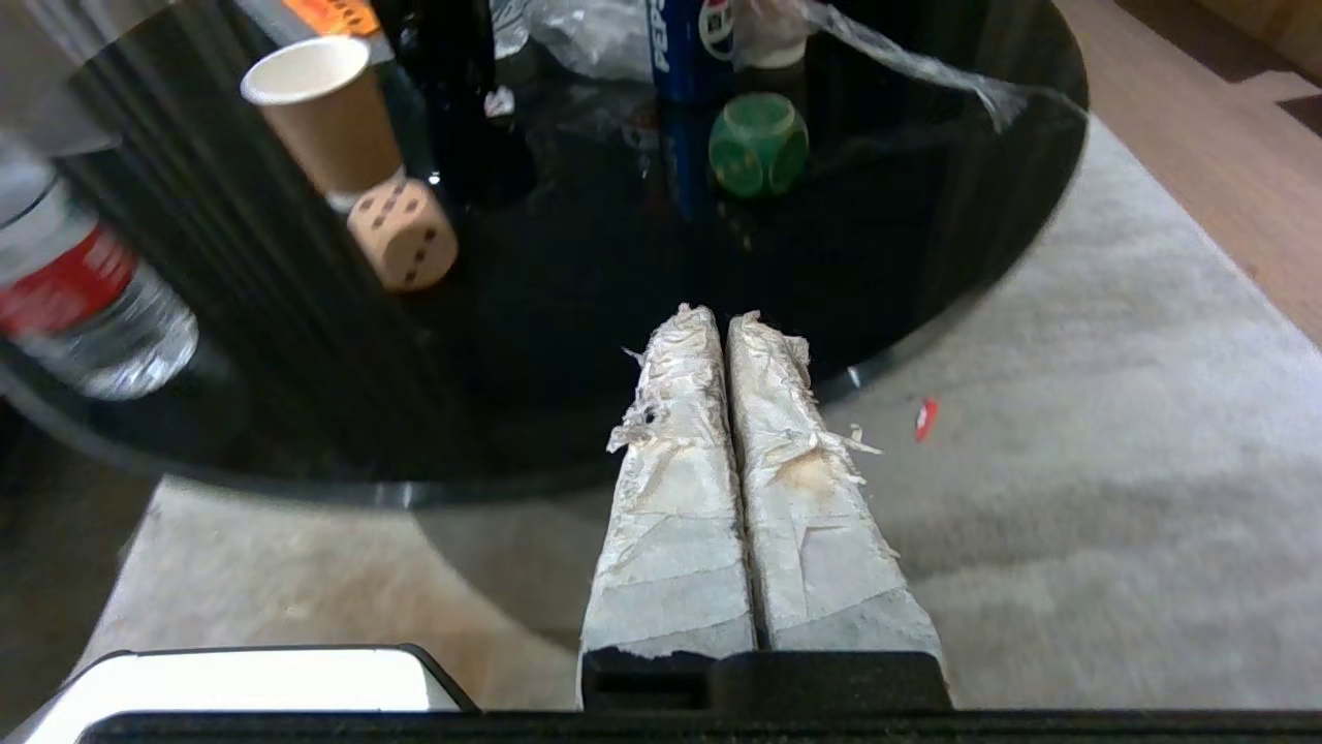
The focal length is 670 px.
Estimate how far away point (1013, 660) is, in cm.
65.1
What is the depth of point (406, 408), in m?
0.365
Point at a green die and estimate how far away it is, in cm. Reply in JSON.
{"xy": [759, 130], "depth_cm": 41.6}
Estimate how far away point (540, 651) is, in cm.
69.9
